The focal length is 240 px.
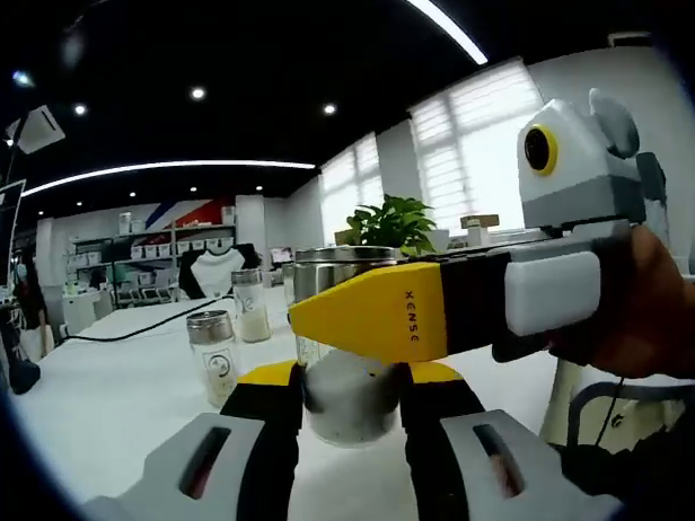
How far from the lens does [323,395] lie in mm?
87

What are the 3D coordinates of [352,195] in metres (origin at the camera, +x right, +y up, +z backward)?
(0.080, 1.047, -3.740)

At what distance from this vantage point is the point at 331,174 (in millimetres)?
4174

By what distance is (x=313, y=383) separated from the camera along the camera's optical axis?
0.089 meters

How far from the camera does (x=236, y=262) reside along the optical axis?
1171 millimetres

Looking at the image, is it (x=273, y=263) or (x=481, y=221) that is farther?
(x=273, y=263)

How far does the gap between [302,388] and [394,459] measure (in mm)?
81

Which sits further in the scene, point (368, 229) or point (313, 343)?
point (368, 229)

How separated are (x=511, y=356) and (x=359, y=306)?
0.175 feet

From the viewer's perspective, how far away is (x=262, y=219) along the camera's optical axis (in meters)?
5.194

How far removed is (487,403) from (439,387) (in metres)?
0.114

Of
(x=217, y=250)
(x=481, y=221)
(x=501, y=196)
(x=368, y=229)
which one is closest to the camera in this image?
(x=368, y=229)

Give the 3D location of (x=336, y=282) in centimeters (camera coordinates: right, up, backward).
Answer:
(-0.4, -0.8, -8.2)

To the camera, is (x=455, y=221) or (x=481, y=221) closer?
(x=481, y=221)

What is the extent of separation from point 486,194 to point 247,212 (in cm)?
475.0

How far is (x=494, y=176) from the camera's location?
190.5 centimetres

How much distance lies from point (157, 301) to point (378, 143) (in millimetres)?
4306

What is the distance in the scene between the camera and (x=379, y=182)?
3217mm

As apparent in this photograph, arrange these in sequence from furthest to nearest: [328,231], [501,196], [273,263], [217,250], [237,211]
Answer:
[237,211] > [328,231] > [273,263] > [501,196] > [217,250]

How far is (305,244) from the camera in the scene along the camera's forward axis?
515.3 cm

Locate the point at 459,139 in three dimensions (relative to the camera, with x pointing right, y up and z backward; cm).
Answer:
(121.6, 131.8, -213.2)

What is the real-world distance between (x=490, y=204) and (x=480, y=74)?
151.8cm

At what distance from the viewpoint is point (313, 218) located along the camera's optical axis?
15.719 feet
